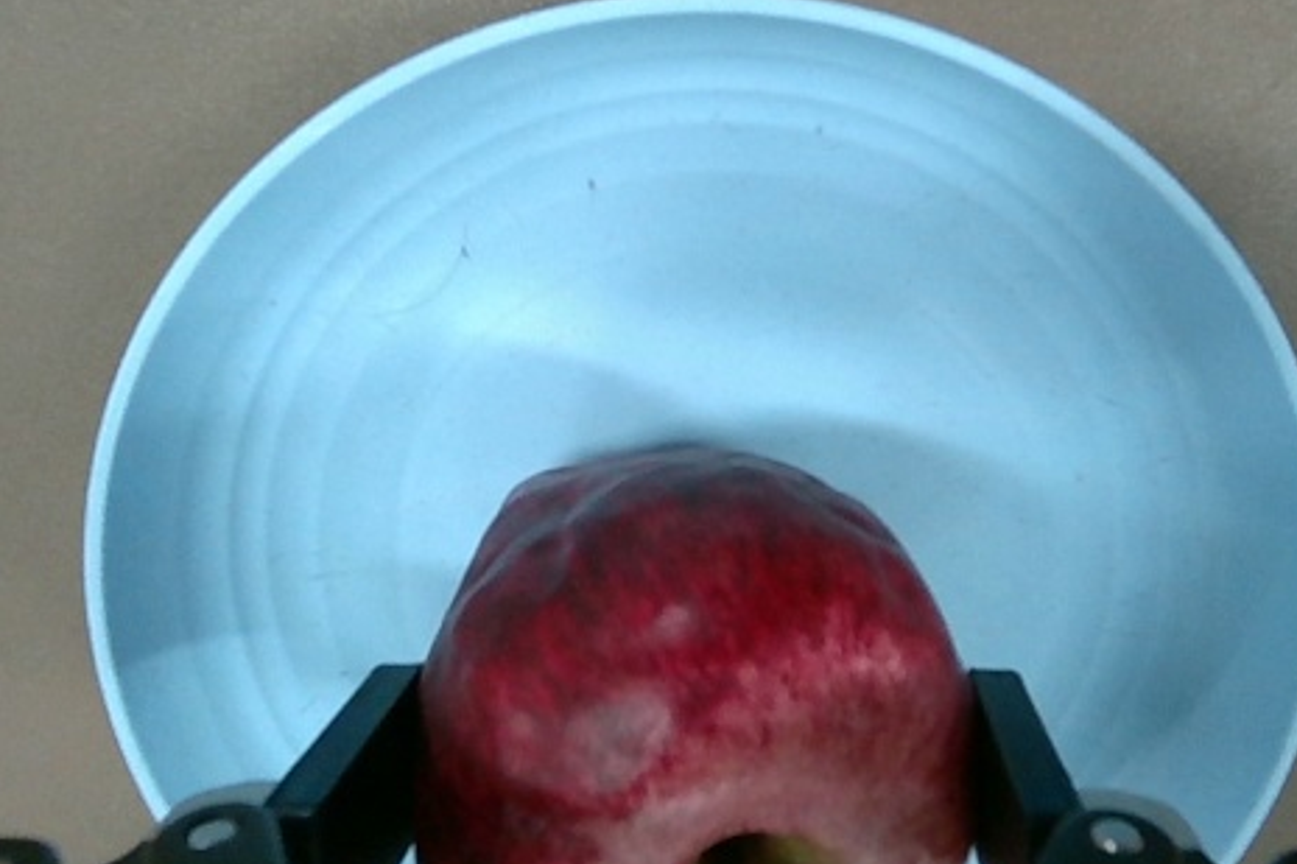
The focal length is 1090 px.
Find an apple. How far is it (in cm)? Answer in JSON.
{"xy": [694, 689], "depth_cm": 12.0}
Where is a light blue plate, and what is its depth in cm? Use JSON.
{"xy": [806, 233], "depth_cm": 17.8}
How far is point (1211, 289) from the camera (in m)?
0.164
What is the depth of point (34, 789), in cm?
20.7
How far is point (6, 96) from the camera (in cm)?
17.4
